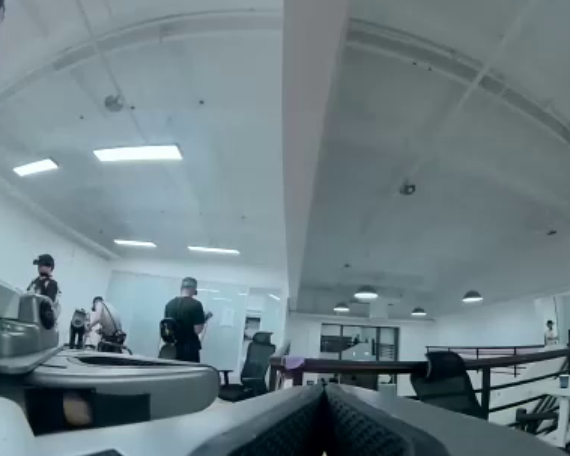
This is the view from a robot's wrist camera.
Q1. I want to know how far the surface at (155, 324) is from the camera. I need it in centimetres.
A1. 526.4 cm

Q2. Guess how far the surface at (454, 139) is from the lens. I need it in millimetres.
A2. 2276 mm

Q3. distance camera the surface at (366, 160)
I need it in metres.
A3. 3.008 m

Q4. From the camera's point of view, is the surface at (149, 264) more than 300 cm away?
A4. yes

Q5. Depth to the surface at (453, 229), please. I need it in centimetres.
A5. 368.5 cm

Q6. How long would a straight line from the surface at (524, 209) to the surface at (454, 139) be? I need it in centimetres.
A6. 223.7 cm

